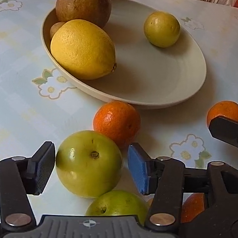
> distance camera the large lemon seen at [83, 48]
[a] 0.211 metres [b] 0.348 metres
a
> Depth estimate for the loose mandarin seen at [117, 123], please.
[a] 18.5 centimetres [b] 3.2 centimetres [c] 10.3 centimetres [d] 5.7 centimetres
a
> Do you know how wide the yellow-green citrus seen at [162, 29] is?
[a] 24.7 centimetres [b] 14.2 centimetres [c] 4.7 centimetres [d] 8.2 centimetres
c
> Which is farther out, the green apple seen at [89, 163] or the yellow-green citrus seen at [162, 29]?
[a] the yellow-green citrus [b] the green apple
a
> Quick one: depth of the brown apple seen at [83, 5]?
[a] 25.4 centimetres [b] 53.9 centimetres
a
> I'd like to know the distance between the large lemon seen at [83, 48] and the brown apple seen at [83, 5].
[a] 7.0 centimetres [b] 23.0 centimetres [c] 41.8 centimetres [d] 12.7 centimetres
a
